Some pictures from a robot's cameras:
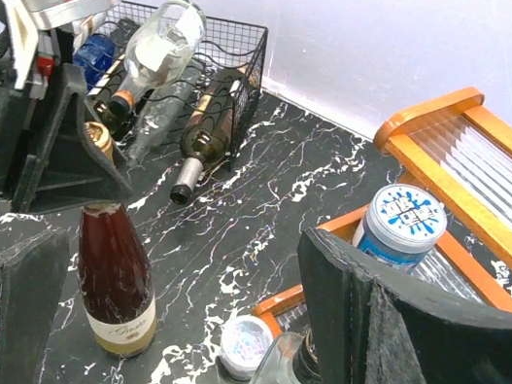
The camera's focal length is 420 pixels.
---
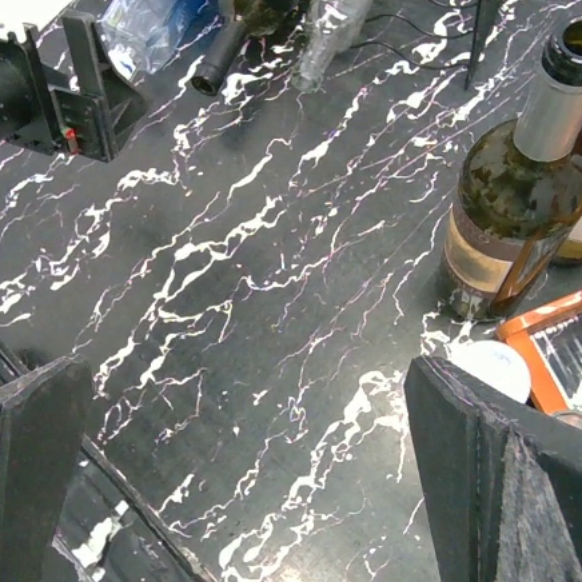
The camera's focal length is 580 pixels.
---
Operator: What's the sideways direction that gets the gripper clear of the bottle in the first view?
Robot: right
